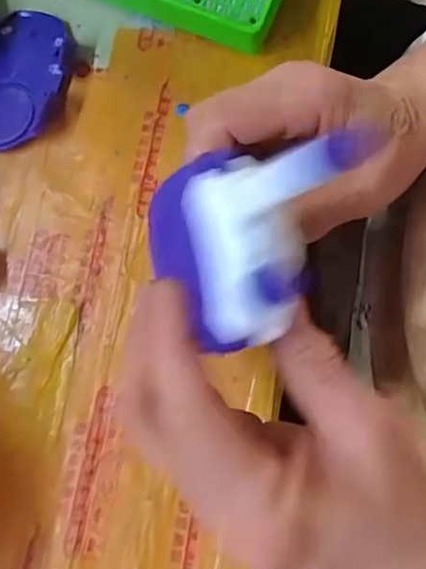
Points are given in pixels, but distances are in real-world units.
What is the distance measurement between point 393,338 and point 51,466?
187 millimetres

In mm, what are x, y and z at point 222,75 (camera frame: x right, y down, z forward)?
(5, -125, 304)

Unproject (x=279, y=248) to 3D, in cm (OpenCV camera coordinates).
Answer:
(2.0, -1.2, 16.0)

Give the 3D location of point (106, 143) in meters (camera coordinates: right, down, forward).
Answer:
(-0.061, -0.084, 0.313)

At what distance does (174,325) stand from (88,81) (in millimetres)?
195

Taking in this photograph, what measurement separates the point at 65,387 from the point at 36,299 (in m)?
0.049

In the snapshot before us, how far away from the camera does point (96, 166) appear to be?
1.028 feet

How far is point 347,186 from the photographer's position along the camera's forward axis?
22.1cm

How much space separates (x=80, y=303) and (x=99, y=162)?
0.258 feet

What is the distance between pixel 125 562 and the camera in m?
0.309

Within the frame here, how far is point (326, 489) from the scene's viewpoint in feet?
0.609

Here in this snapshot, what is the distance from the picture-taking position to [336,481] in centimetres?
18.7

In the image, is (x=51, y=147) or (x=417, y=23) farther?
(x=417, y=23)

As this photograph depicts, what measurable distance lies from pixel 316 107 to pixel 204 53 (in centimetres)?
12.3

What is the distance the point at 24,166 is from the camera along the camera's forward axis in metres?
0.317

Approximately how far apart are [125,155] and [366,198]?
150mm

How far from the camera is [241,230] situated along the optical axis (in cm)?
16.1

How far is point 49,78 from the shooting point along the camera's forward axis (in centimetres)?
31.0

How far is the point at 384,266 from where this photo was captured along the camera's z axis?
0.295 metres
